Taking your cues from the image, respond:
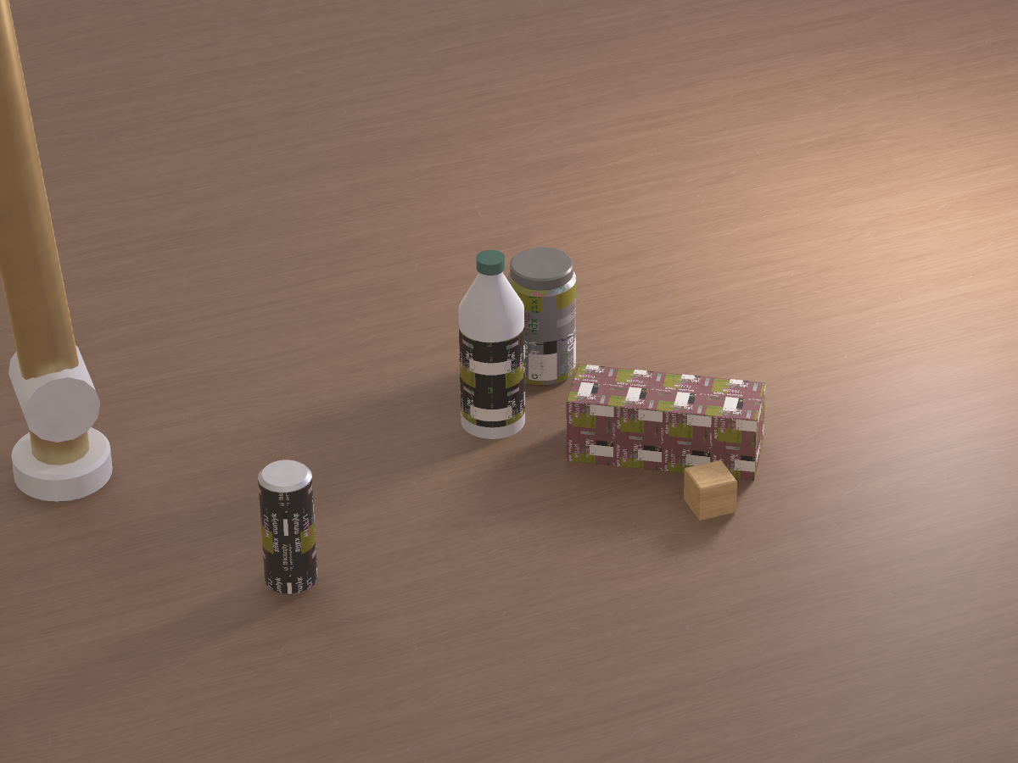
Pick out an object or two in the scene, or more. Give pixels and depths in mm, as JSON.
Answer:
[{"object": "jar", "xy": [546, 313], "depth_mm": 3426}, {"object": "can", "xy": [288, 526], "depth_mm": 3128}]

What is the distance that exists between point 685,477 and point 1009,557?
342mm

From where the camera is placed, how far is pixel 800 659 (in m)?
3.09

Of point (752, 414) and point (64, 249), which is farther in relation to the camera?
point (64, 249)

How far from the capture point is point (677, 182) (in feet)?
12.63

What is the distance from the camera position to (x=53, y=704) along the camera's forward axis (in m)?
3.04

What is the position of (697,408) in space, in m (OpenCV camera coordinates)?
(0.196, 0.028, 3.311)

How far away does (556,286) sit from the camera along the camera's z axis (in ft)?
11.20

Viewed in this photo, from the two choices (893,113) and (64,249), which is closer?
(64,249)

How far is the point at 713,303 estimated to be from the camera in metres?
3.62

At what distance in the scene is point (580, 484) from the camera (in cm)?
333.3

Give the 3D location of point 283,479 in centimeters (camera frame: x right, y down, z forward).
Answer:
(-22.1, 9.6, 311.6)

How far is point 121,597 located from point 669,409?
1.967 feet

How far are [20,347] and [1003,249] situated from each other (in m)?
1.18

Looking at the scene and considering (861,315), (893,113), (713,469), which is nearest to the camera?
(713,469)

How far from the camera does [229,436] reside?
3413 mm

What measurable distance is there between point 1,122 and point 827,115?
1273 mm

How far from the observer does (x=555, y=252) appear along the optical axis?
345.1cm
